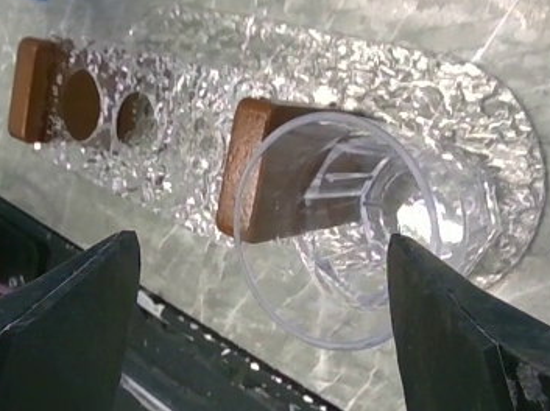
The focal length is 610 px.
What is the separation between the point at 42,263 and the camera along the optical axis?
485 mm

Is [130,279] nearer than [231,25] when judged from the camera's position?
Yes

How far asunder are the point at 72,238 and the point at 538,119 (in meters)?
0.343

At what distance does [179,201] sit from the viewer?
0.358m

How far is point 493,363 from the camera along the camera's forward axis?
7.5 centimetres

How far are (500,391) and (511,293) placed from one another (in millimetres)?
215

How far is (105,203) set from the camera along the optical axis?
44.1cm

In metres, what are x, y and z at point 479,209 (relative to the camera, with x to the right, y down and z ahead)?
(0.091, 0.002, 0.271)

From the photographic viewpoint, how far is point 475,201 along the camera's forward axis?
0.888 feet

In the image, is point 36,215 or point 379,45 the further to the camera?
point 36,215

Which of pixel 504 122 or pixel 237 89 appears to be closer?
pixel 504 122

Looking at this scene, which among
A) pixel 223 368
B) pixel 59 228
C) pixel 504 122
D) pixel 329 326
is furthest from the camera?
pixel 59 228

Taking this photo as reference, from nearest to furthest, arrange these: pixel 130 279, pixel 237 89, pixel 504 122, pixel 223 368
1. pixel 130 279
2. pixel 504 122
3. pixel 237 89
4. pixel 223 368

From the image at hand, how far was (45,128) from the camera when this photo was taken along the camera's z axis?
358 millimetres

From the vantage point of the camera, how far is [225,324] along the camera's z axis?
1.237 ft

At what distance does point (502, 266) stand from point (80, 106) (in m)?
0.237

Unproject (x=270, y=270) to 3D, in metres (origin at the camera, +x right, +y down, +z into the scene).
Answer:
(-0.003, 0.036, 0.347)

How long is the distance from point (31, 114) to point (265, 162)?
17.5cm

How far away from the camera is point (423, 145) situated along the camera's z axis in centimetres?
28.6

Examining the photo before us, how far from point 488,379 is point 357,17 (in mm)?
260

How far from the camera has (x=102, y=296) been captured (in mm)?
120

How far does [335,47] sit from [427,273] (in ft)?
0.731

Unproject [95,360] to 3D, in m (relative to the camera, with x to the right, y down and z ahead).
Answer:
(-0.033, 0.029, 0.117)
